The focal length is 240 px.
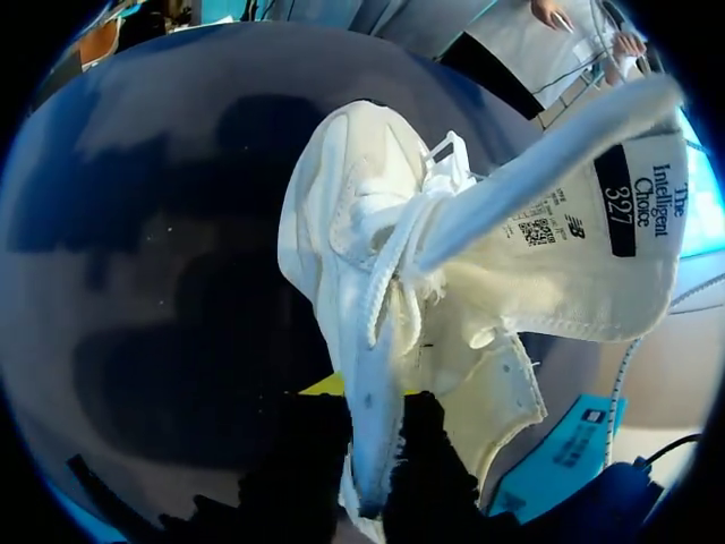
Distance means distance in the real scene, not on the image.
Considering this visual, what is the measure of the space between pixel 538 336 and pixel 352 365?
296mm

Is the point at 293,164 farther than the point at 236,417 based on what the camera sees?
Yes

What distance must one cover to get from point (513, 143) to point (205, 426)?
508 mm

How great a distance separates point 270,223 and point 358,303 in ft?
0.32

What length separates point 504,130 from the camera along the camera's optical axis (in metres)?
0.28

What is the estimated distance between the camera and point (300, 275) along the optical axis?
121 mm

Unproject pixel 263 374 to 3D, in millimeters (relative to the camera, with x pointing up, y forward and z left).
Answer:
(-60, 133, 61)

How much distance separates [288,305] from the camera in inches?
5.66

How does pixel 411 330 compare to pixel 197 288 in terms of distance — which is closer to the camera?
pixel 411 330

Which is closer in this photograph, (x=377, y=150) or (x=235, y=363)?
(x=377, y=150)

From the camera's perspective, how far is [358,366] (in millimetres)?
72

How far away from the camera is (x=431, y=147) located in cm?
20.5

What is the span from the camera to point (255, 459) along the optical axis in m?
0.12

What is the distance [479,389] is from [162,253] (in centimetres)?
19.3

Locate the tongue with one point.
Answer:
(589, 251)

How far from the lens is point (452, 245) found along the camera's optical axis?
0.06 metres

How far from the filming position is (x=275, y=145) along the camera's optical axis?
0.493 feet

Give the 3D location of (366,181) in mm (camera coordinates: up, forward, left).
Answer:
(39, 92, -2)
